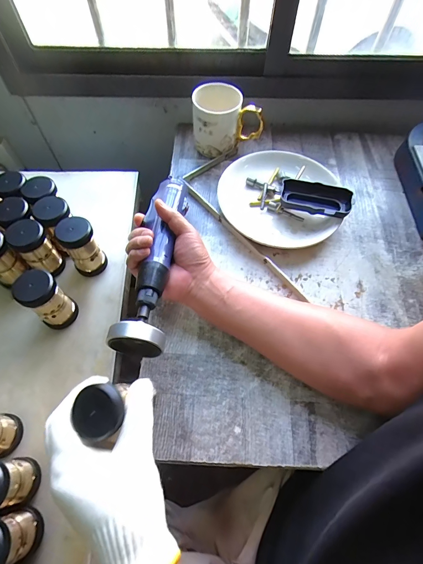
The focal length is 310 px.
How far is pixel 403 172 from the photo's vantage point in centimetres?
54.4

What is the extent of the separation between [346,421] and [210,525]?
26.2 centimetres

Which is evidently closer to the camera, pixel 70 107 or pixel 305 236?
pixel 305 236

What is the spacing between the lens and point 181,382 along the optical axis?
0.387 metres

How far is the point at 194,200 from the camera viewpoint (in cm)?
52.4

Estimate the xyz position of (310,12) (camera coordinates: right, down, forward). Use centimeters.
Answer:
(16.3, -44.4, 50.6)

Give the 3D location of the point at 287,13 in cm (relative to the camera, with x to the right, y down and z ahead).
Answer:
(11.4, -40.3, 46.1)

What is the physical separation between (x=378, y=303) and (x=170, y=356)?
30.8 centimetres

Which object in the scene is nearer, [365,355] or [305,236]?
[365,355]

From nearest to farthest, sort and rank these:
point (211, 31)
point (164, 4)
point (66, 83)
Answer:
1. point (164, 4)
2. point (66, 83)
3. point (211, 31)

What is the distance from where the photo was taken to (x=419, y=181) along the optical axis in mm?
511

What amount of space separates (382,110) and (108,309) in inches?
24.97

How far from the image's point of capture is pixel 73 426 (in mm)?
260

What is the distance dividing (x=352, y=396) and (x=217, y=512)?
0.286 meters

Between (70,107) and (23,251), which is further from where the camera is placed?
(70,107)

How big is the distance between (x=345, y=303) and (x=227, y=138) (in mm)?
349

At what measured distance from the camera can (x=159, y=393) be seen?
381 mm

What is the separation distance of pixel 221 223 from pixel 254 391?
0.873 feet

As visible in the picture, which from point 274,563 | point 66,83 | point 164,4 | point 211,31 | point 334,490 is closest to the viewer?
point 334,490

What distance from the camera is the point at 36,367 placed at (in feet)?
1.301

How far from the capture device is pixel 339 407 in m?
0.378

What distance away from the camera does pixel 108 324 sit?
16.86 inches

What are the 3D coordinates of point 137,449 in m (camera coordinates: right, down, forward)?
(-0.063, 0.142, 0.260)
